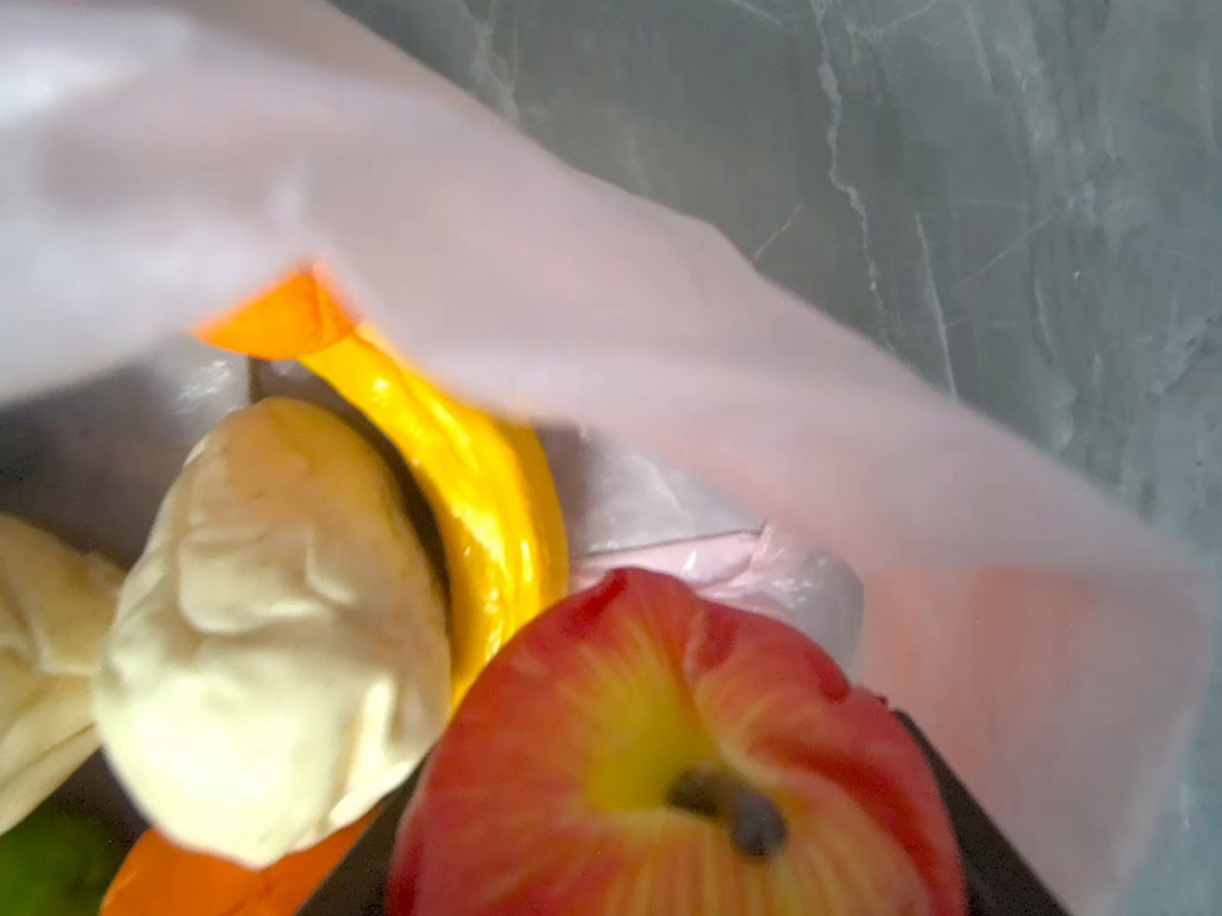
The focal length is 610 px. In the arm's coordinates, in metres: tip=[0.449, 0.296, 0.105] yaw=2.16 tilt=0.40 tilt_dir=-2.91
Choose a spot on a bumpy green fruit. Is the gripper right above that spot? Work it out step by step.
Bumpy green fruit: at (10, 903)
Where the gripper would land: (621, 557)
Offset right in the image ≈ -0.138 m
Offset up in the image ≈ -0.058 m
Image right, in the arm's axes = (cos(yaw), sin(yaw)) = (cos(2.16), sin(2.16)) = (-0.556, 0.831)
Image up, in the arm's axes = (-sin(yaw), cos(yaw)) = (-0.831, -0.556)
Move = offset right × image right + offset up × image up = -0.138 × (-0.556, 0.831) + (-0.058) × (-0.831, -0.556) = (0.125, -0.082) m
Target = tip + move = (0.449, 0.296) + (0.125, -0.082) = (0.574, 0.214) m
Length of the move = √(0.125² + (-0.082)²) = 0.149 m
Lined up (within 0.02 m)? 0.149 ≥ 0.02, so no
